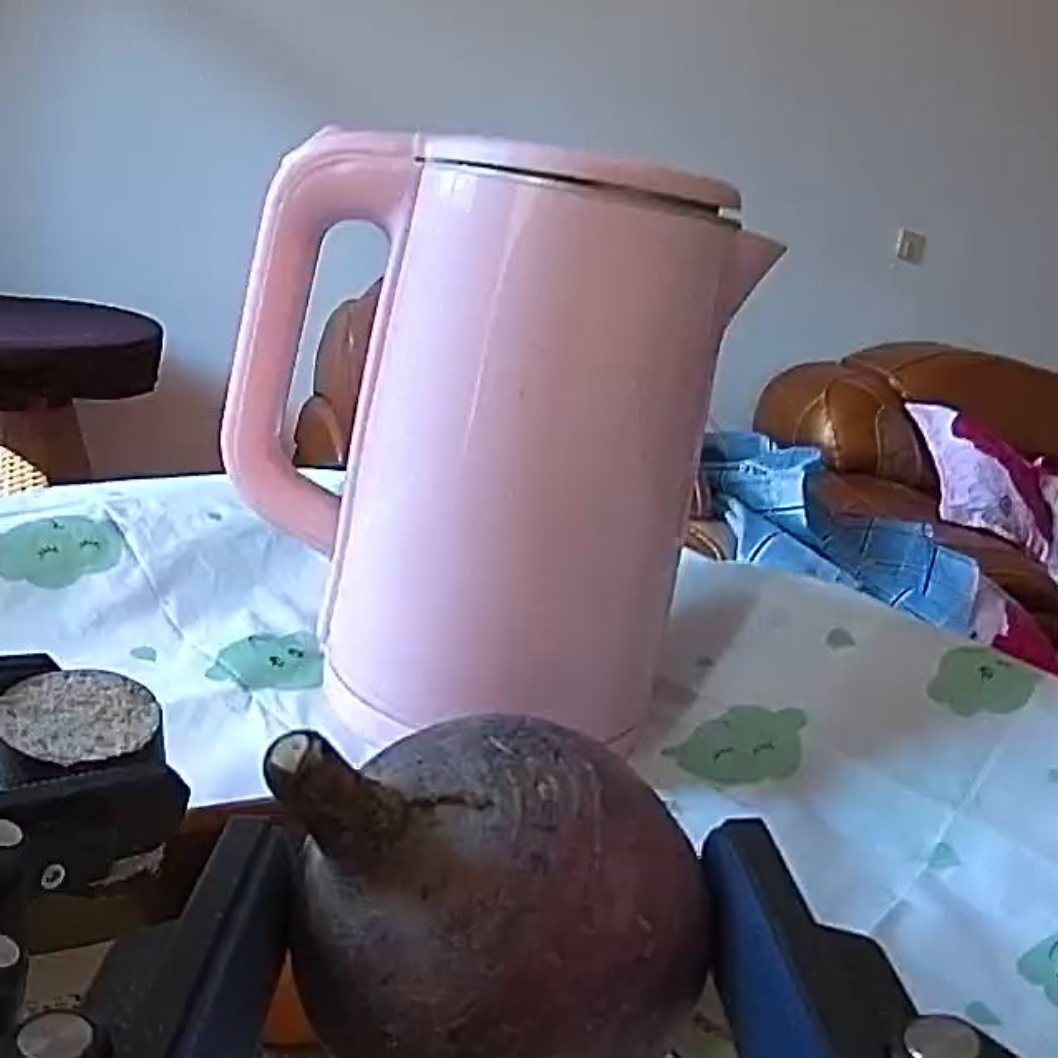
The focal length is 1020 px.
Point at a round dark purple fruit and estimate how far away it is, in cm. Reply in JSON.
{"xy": [499, 914], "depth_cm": 9.4}
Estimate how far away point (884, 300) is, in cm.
271.8
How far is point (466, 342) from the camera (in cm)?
34.4
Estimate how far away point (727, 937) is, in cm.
10.1
